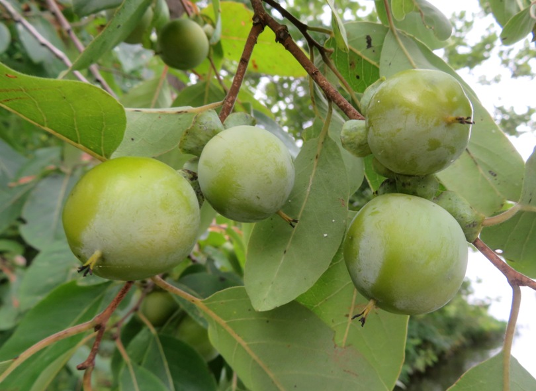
Quick check: how far is the small unripe persimmon at (245, 173) from the green leaf at (486, 142) in cm? -> 10.3 cm
Less than 50 cm from the camera: is that where the green leaf at (486, 142) is? True or false? -> True
Say whether the small unripe persimmon at (245, 173) sits closer to the lens than the spot at pixel (313, 154) does. True or false? -> True
